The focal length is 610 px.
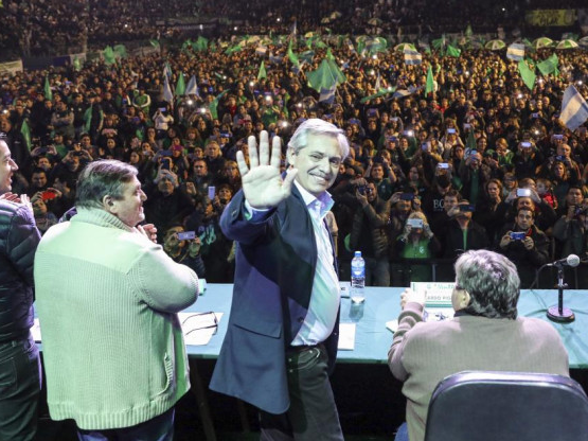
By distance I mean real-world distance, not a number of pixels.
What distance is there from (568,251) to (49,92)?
10805 mm

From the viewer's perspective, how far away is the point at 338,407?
3648 millimetres

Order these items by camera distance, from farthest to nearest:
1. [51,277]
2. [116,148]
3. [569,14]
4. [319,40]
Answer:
[569,14] → [319,40] → [116,148] → [51,277]

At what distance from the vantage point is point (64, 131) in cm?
1087

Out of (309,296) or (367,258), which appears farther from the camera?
(367,258)

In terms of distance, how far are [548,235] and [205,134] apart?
19.7 feet

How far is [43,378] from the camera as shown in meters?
3.75

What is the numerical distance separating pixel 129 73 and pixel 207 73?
8.09ft

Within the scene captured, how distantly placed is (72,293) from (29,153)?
26.0ft

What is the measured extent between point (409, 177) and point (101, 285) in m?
5.33

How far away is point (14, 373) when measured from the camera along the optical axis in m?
2.52

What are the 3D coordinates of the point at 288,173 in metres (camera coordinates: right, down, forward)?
(-0.02, -0.14, 1.87)

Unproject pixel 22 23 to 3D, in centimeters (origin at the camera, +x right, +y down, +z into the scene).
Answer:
(-1322, -962, 3086)

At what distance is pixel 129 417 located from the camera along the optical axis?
6.94 feet

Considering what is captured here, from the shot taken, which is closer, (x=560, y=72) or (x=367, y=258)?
(x=367, y=258)

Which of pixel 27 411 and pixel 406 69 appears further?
pixel 406 69

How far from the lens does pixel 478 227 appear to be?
17.4ft

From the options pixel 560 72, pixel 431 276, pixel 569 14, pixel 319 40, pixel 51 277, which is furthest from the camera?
pixel 569 14

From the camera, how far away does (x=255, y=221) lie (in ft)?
5.98

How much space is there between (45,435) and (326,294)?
2.33m

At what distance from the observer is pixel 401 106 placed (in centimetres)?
1161

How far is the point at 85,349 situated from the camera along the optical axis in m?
2.06

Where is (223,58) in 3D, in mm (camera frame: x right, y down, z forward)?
(-2154, -4936, 18859)
